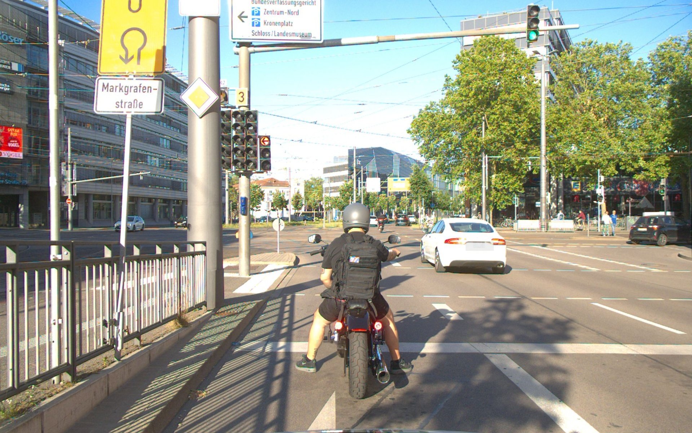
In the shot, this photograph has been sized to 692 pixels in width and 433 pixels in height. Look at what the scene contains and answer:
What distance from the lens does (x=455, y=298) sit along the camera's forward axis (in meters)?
10.8

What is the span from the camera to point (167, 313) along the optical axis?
631 centimetres

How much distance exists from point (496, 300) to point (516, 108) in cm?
5346

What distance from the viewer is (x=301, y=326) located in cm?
806

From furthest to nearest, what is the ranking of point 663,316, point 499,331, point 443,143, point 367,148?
point 443,143 > point 367,148 > point 663,316 > point 499,331

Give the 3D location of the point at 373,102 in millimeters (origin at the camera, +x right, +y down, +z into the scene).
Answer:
(854, -4124, 22846)

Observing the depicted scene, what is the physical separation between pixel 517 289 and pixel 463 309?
3.09 meters

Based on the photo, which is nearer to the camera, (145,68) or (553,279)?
(145,68)

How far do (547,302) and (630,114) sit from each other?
59305 millimetres

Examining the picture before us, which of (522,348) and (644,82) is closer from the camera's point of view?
(522,348)

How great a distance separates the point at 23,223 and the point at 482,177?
5284cm

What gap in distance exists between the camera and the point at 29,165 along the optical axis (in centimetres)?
6797

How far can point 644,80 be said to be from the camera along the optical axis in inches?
2492

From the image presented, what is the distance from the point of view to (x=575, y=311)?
9518 millimetres

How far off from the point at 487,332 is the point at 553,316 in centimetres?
182

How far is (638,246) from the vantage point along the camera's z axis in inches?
1121

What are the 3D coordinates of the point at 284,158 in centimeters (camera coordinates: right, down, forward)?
(-507, -393, 4415)

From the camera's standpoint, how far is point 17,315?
335 cm

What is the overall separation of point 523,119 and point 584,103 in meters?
7.63

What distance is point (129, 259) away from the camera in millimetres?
19918

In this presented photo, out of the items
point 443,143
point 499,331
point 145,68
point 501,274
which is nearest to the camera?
point 145,68

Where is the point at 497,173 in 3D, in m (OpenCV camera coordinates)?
(16.57, -4.27, 66.26)

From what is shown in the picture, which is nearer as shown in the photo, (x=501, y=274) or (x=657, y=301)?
(x=657, y=301)
